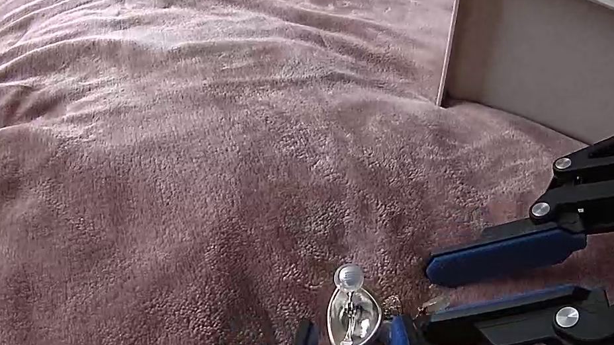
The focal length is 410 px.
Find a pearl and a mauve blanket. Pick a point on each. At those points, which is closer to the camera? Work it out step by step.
Pearl: pixel (354, 323), depth ≈ 12.5 cm
Mauve blanket: pixel (145, 167), depth ≈ 15.5 cm
Comparison: 12.5 < 15.5
Answer: pearl
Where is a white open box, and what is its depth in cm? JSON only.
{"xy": [542, 49], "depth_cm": 20.2}
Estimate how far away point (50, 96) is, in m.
0.19
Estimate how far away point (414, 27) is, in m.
0.30
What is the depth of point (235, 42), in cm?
24.1
